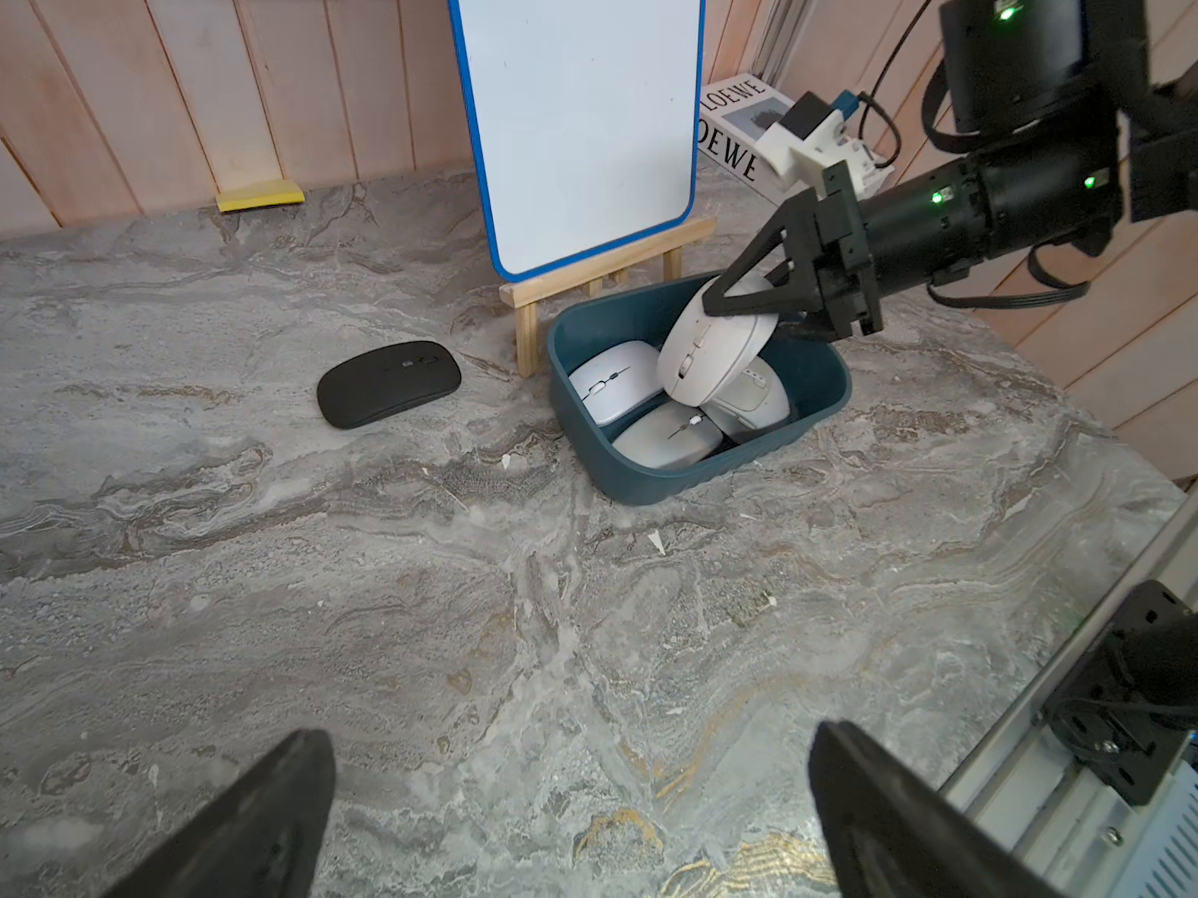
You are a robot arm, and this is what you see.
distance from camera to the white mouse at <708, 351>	35.7 centimeters
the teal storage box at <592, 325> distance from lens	42.7 centimeters
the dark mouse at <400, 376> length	10.6 centimeters
